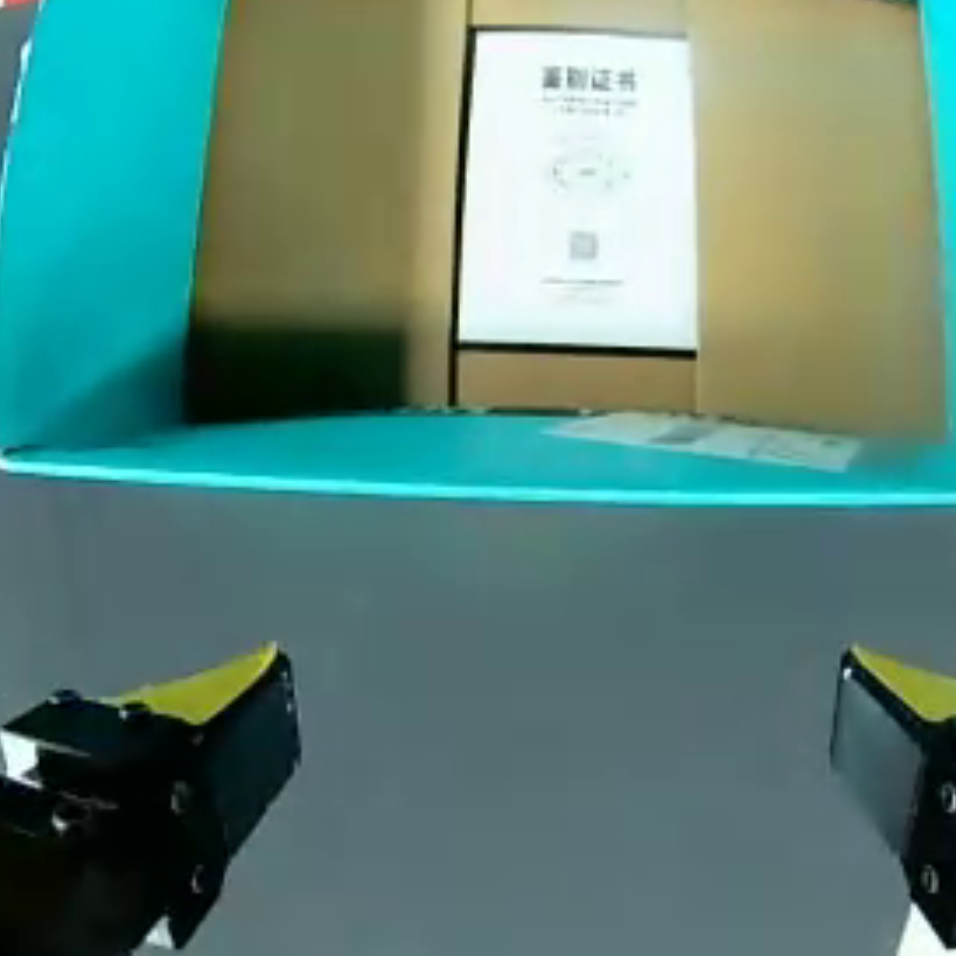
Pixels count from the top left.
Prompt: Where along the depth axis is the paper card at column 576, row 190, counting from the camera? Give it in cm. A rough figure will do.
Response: approximately 35 cm

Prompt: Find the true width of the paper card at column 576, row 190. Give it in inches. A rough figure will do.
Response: approximately 4 in

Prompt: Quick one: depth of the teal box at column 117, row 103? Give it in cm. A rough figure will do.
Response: approximately 25 cm

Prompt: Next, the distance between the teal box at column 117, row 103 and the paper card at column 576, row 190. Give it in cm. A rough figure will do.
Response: approximately 22 cm

